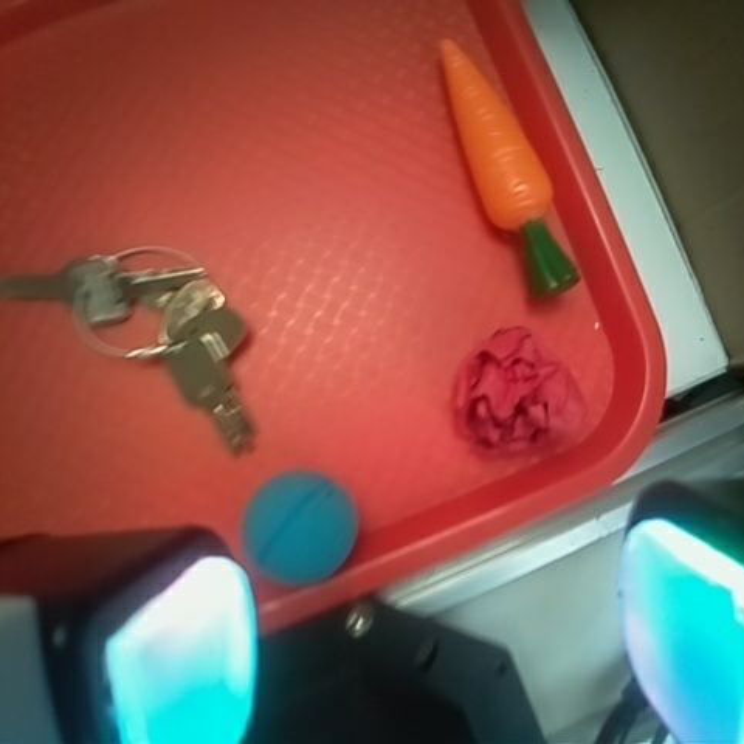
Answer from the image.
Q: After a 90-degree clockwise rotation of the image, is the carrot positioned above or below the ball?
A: below
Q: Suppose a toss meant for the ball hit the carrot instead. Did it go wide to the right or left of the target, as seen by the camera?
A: right
